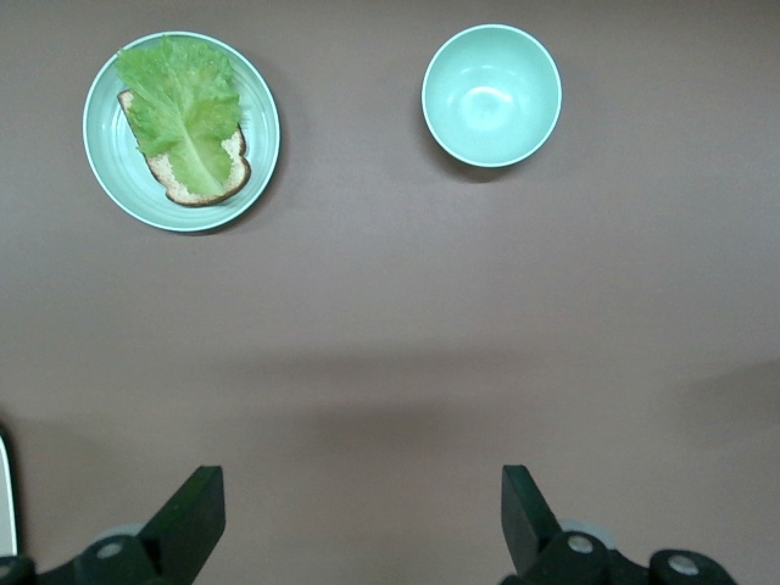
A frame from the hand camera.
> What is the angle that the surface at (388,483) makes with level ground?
0 deg.
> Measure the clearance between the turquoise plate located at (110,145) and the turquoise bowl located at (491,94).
15 centimetres.
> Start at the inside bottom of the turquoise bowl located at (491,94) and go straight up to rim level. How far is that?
4 centimetres.
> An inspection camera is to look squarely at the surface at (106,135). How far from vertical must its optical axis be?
26 deg.
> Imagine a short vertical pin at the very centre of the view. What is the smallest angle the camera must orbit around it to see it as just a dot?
5 deg.
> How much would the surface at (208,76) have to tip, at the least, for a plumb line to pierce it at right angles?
11 deg.
